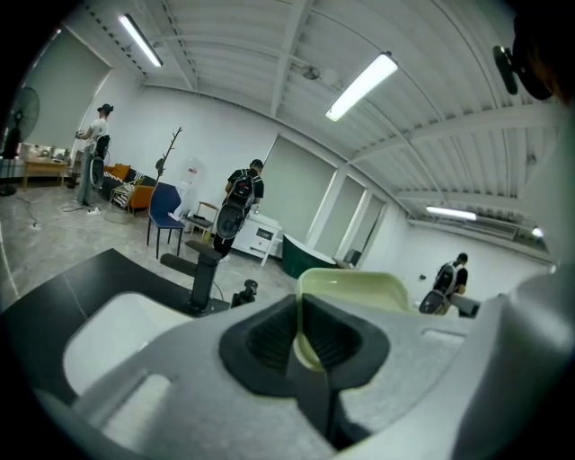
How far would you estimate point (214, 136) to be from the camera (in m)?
2.165

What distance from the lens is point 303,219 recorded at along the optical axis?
10.003ft

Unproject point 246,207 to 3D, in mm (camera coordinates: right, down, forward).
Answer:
(-612, -254, 1739)

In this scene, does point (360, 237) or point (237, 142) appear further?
point (360, 237)

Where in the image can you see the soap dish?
[351, 290]

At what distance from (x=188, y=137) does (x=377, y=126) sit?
341.7 cm

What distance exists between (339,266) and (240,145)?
3124mm

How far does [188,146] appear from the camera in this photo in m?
2.060

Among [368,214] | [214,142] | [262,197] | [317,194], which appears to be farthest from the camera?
[368,214]

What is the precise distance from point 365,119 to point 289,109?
135.0 centimetres

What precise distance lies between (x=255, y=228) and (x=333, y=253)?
214.5cm

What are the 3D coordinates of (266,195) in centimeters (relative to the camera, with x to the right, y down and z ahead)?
(-55.0, -66.1, 275.8)

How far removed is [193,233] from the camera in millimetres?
2233

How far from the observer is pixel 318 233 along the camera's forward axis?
119.40 inches

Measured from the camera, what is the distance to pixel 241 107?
7.078 feet

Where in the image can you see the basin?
(111, 331)

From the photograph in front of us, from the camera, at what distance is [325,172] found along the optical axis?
9.732 feet

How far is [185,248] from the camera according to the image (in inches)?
67.01

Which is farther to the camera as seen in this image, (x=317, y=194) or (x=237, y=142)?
(x=317, y=194)
